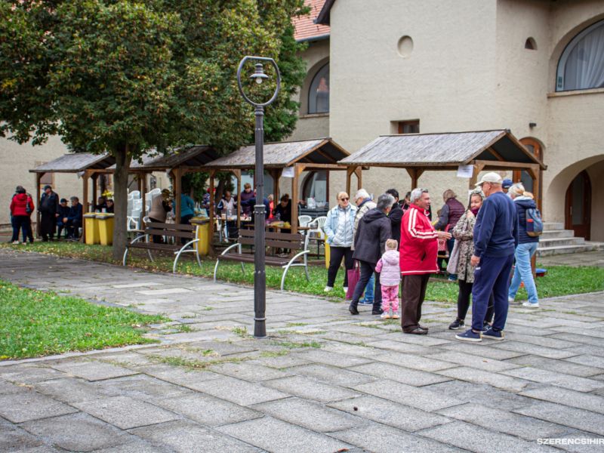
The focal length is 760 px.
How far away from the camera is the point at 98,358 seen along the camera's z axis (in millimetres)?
7359

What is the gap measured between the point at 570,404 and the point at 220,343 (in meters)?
3.70

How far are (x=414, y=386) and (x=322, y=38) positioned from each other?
22049 millimetres

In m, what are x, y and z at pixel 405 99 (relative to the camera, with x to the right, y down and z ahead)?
(3.11, -3.81, 22.72)

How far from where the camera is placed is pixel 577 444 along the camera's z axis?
4875 millimetres

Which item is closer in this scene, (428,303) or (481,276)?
(481,276)

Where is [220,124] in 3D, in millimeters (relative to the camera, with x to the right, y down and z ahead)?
(-1795, -2263, 16766)

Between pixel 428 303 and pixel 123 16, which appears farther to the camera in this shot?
pixel 123 16

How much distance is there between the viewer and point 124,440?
4867 mm

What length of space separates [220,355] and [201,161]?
13.3 m

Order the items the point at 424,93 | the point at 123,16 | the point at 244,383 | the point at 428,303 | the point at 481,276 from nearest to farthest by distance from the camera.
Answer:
the point at 244,383
the point at 481,276
the point at 428,303
the point at 123,16
the point at 424,93

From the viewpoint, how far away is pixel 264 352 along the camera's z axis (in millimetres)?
7613

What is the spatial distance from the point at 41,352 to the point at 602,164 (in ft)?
63.8

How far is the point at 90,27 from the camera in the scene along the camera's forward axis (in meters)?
14.9

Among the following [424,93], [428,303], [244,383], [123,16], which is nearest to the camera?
[244,383]

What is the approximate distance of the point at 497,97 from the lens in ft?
67.8

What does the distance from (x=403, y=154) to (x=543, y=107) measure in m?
8.42

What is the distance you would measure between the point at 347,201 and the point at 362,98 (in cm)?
1236

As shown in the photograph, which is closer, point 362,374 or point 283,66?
point 362,374

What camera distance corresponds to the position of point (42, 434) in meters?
4.97

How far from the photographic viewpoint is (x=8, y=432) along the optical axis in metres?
4.99

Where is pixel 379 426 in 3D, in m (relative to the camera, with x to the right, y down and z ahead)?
(0.53, 1.37, 5.22)

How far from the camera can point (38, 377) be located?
6512 millimetres
